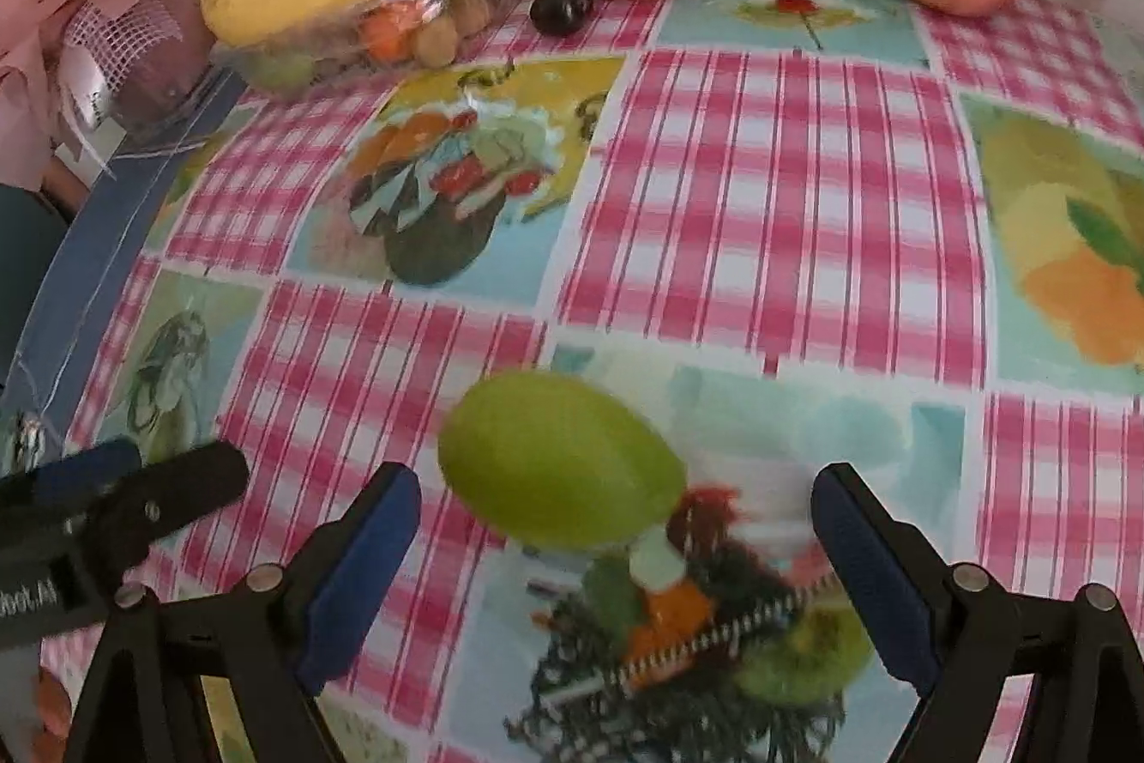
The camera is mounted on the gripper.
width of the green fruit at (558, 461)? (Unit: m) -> 0.047 m
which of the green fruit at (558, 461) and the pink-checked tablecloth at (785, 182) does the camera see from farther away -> The pink-checked tablecloth
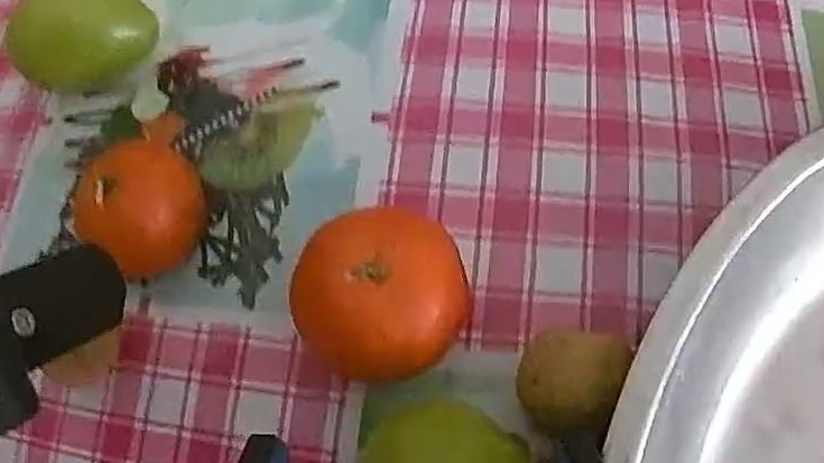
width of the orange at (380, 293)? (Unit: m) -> 0.039 m
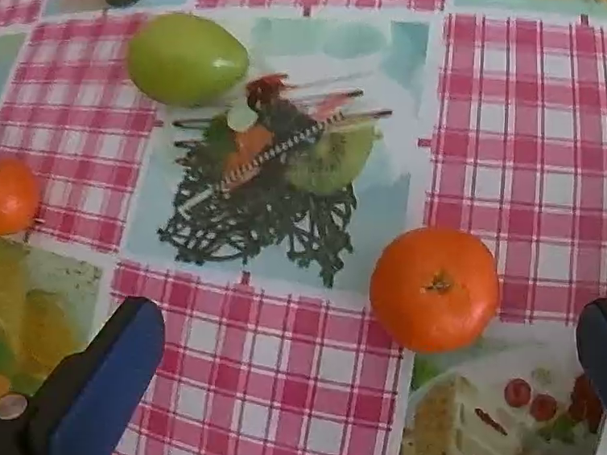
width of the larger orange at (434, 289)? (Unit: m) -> 0.037 m
